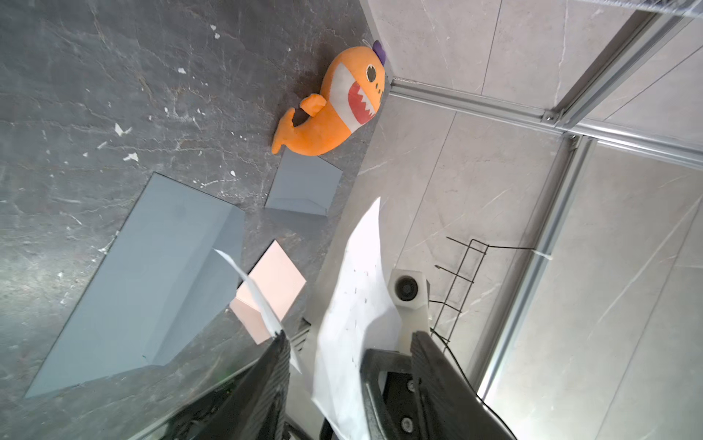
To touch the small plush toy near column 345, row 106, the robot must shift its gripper 0.8 cm left, 5.0 cm up and 35.4 cm forward.
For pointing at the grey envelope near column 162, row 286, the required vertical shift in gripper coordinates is down.
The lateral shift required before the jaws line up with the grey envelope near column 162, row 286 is 22.8 cm left.
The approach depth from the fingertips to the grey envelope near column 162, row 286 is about 16.4 cm.
